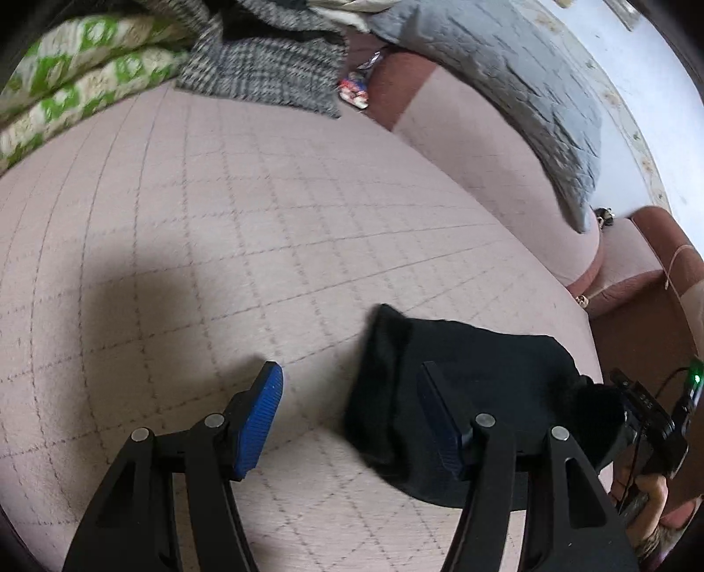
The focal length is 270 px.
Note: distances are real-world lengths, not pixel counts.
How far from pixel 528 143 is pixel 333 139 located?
44.2 cm

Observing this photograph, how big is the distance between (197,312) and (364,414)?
0.102m

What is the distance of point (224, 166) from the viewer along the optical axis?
182 mm

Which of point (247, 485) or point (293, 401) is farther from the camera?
point (293, 401)

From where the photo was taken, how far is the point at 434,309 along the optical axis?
0.730 feet

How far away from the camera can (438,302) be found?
23.0 cm

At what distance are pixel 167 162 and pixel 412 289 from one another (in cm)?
22.5

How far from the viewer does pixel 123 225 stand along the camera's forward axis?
118 millimetres

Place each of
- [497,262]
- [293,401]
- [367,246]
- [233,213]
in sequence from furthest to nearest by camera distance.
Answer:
[497,262]
[367,246]
[233,213]
[293,401]

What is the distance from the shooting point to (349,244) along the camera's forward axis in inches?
8.16

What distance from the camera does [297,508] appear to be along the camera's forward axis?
0.097 meters

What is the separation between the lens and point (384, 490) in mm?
122

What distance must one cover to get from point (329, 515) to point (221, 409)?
75 millimetres

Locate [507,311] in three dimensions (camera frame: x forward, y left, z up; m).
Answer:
(0.296, -0.195, -0.020)

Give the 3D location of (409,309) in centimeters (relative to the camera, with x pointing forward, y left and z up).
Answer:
(20.5, -4.6, -1.1)

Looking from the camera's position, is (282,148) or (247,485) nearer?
(247,485)

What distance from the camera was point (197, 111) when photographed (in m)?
0.201
